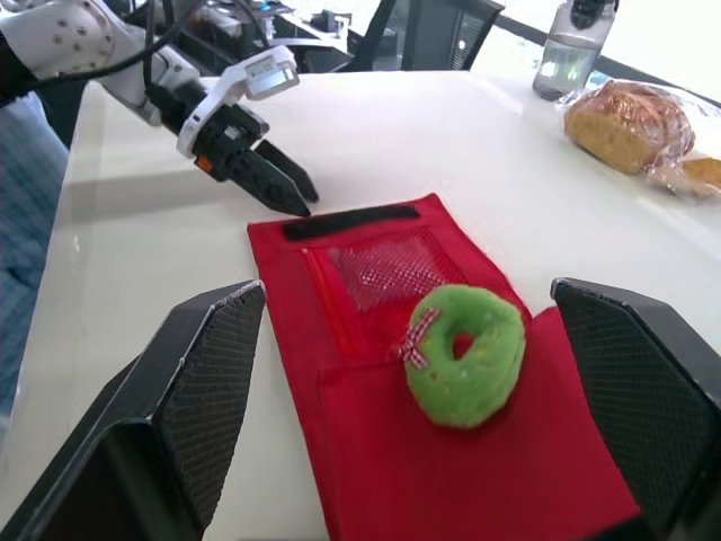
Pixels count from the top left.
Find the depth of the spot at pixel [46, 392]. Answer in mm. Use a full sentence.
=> The spot at pixel [46, 392] appears at a camera distance of 249mm.
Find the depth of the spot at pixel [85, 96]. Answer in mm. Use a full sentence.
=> The camera sees the spot at pixel [85, 96] at a depth of 540mm.
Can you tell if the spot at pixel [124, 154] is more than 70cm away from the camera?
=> no
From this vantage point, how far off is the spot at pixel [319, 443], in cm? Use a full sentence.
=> The depth of the spot at pixel [319, 443] is 22.9cm.
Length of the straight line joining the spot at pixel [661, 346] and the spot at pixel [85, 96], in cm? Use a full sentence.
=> The distance of the spot at pixel [661, 346] from the spot at pixel [85, 96] is about 65.3cm.
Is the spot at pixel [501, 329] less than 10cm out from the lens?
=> no
